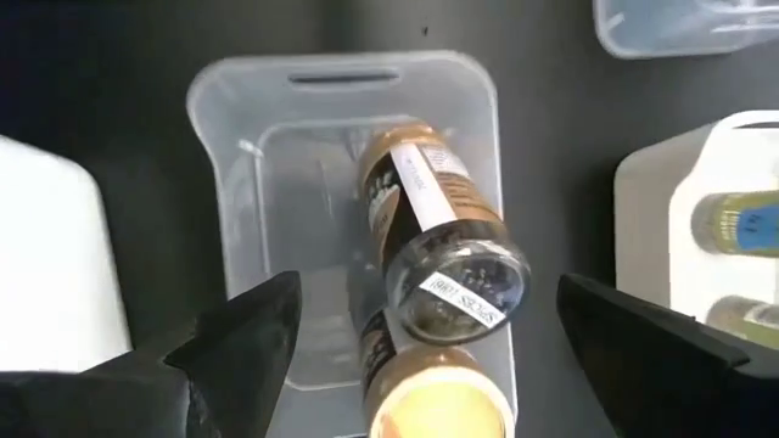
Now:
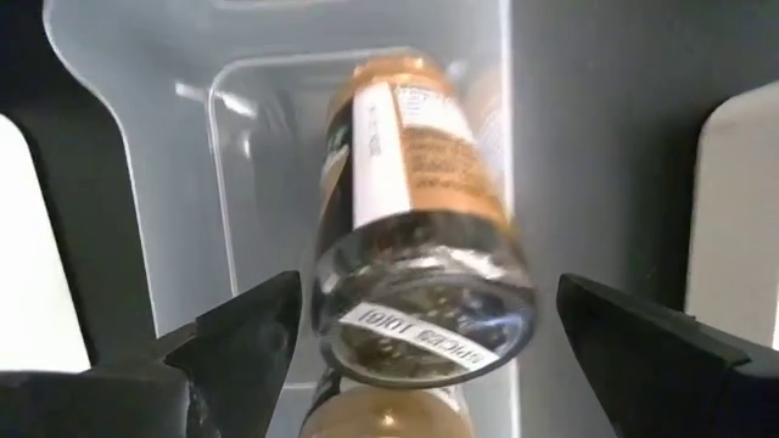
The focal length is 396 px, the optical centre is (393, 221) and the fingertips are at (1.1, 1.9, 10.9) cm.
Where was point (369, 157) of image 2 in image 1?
[418, 191]
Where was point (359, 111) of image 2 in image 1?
[399, 162]
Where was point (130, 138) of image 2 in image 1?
[222, 178]
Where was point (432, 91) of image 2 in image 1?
[444, 148]
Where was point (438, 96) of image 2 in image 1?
[448, 152]
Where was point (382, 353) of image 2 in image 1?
[435, 315]
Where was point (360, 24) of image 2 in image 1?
[381, 102]
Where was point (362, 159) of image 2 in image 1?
[413, 192]
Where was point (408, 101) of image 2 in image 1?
[433, 155]
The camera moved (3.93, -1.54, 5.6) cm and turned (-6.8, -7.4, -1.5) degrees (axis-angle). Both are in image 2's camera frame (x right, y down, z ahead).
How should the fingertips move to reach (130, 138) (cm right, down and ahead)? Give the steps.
Same point in image 1: (222, 178)
Lens distortion: small
Corrected for the turn = (222, 178) rotated by (6.8, 7.4, 1.5) degrees = (279, 129)
Parallax in x = 279 - 130 = 149 px
Pixels from centre = 279 - 393 = -114 px
Depth = (focal length * move right - pixels from centre * move ahead) / parallax = (396 * 3.93 - (-114) * 5.6) / 149 = (1556.28 - (-638.4)) / 149 = 2194.68 / 149 = 14.7 cm
Right of the camera ~ -9.9 cm
Down from the camera ~ -3.2 cm
From the fingertips = (right, down, depth) - fingertips = (-9.9, -3.2, 14.7) - (1.1, 1.9, 10.9) = (-11.0, -5.1, 3.8) cm
Between the fingers? no
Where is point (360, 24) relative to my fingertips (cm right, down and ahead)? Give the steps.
Same point in image 1: (381, 102)
Lens distortion: small
Corrected for the turn = (381, 102) rotated by (6.8, 7.4, 1.5) degrees = (437, 48)
Parallax in x = 437 - 360 = 77 px
Pixels from centre = 437 - 393 = 44 px
Depth = (focal length * move right - pixels from centre * move ahead) / parallax = (396 * 3.93 - 44 * 5.6) / 77 = (1556.28 - 246.4) / 77 = 1309.88 / 77 = 17.0 cm
Right of the camera = (x - centre x) * depth / focal length = (360 - 393) * 17.0 / 396 = -1.4 cm
Down from the camera = (y - centre y) * depth / focal length = (24 - 221) * 17.0 / 396 = -8.5 cm
From the fingertips = (right, down, depth) - fingertips = (-1.4, -8.5, 17.0) - (1.1, 1.9, 10.9) = (-2.5, -10.4, 6.1) cm
Between the fingers? no
